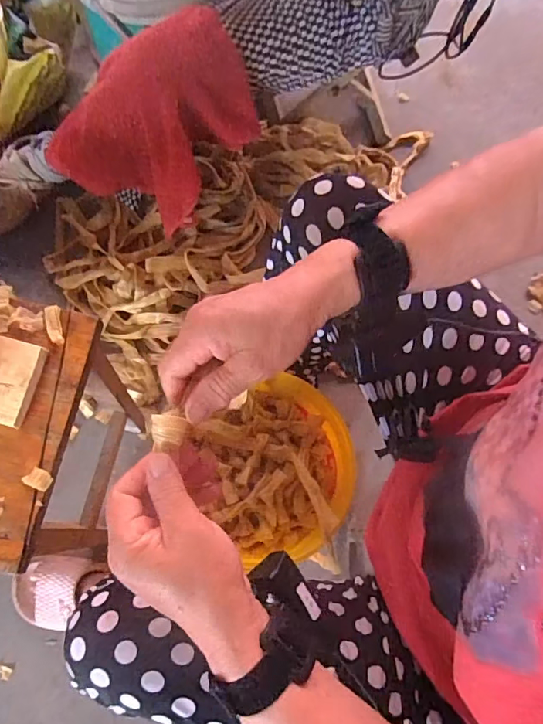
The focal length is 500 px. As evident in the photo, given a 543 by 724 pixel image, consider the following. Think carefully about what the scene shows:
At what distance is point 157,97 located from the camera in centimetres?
70.6

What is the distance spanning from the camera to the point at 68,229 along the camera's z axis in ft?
3.167

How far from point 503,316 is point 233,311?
0.295m

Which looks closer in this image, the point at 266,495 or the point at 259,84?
the point at 266,495

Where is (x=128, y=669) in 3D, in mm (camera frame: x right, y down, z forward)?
(-102, 220, 328)

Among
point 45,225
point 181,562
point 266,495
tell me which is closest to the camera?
point 181,562

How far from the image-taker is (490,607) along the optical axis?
233 millimetres

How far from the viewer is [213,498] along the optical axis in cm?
65.9

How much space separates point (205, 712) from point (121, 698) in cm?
6.2

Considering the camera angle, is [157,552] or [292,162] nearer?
[157,552]

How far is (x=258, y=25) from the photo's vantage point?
762 mm

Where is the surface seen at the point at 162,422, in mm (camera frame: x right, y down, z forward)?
(-71, 40, 310)

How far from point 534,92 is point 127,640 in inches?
54.78

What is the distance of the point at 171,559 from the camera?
269 mm

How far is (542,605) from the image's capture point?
0.205 m

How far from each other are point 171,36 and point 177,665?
715 millimetres

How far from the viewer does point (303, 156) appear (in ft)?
3.386

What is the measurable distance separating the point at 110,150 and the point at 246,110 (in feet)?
0.712

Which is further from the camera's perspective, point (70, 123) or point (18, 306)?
point (70, 123)

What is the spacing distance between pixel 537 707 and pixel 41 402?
40.4 cm

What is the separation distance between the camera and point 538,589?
0.210 metres

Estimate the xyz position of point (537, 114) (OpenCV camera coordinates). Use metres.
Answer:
(0.598, -0.555, 1.251)

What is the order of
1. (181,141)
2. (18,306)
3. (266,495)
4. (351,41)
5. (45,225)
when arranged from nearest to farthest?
(18,306), (266,495), (181,141), (351,41), (45,225)
